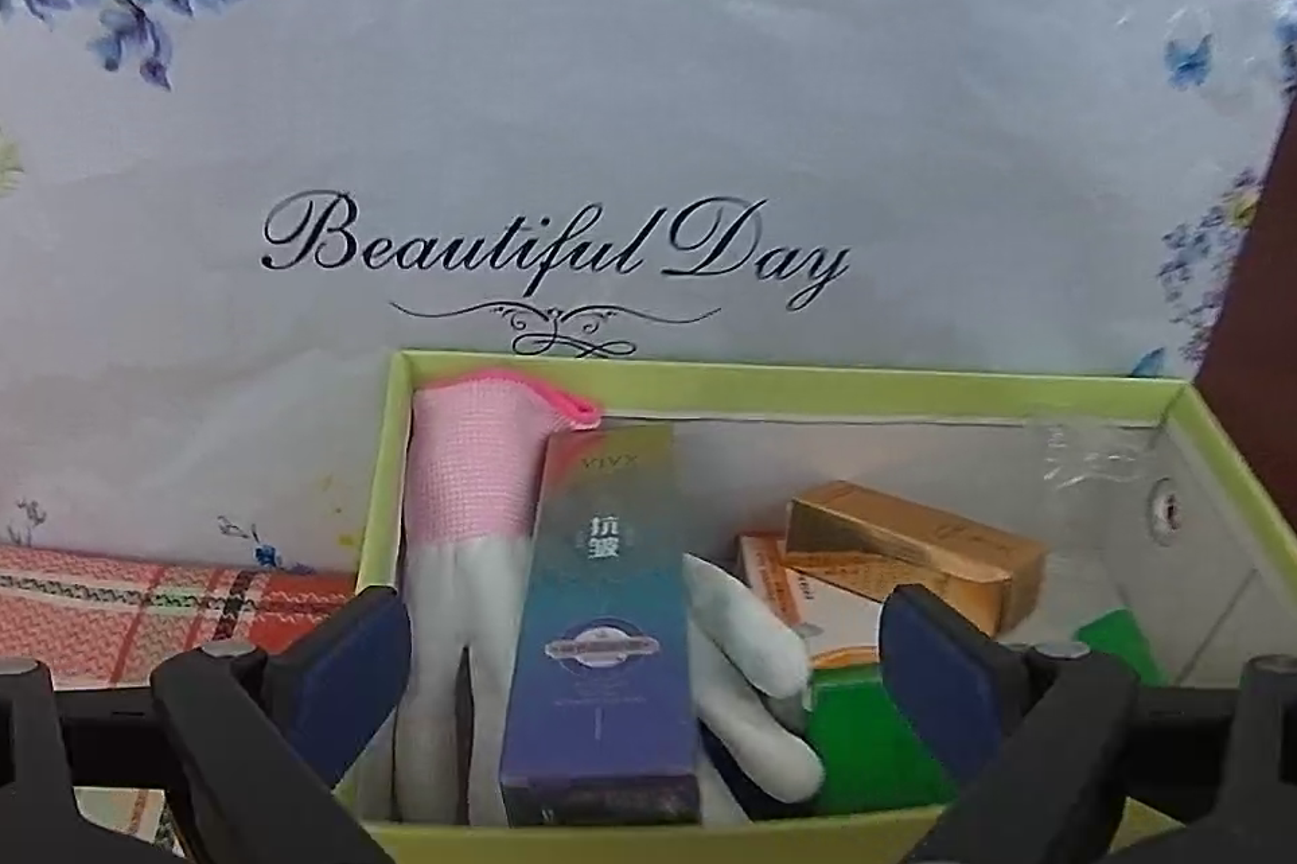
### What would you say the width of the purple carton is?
3.9 cm

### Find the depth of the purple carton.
19.3 cm

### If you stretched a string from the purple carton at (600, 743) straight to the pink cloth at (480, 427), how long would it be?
11.7 cm

